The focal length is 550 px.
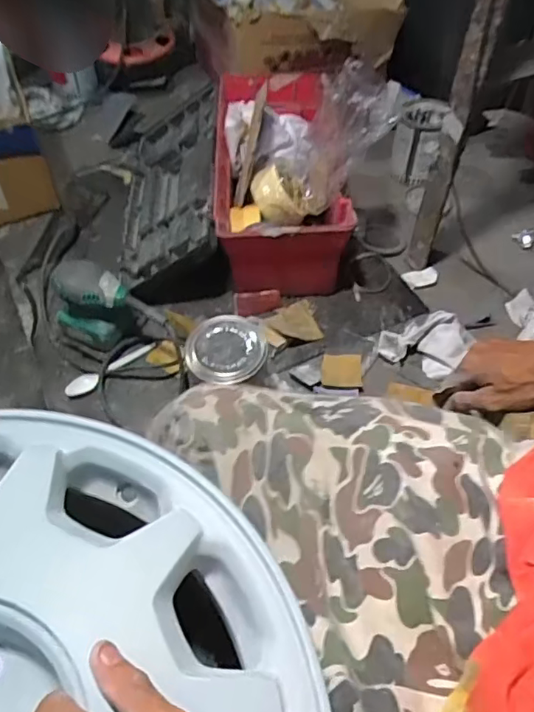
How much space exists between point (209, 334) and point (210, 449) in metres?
0.285

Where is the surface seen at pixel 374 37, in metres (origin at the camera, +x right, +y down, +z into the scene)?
(0.215, -0.639, 1.112)

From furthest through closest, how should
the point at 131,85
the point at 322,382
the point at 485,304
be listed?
the point at 131,85 → the point at 485,304 → the point at 322,382

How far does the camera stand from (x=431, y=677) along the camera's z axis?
1.242 feet

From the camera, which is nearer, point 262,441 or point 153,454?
point 153,454

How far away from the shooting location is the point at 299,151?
1.002 metres

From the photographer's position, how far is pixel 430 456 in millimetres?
417

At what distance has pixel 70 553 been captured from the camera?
1.138ft

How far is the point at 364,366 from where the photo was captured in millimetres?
851

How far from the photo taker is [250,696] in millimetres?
317

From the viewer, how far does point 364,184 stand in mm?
1121

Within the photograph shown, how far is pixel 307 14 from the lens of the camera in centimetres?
103.3

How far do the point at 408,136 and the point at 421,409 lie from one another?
2.459 feet

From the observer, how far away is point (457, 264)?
99.6 centimetres

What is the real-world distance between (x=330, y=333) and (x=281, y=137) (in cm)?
37.2

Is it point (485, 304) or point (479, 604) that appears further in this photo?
point (485, 304)

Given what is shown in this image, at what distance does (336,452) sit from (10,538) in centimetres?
23.2

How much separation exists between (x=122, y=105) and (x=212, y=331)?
2.753 ft

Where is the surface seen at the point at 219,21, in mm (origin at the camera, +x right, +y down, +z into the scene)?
(-100, -707, 1169)

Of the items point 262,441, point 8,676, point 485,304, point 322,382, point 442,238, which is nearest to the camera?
point 8,676

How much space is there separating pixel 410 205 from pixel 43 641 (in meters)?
0.997

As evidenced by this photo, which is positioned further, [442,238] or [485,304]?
[442,238]

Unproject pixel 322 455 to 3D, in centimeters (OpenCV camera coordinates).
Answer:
(4.3, 7.7, 42.7)
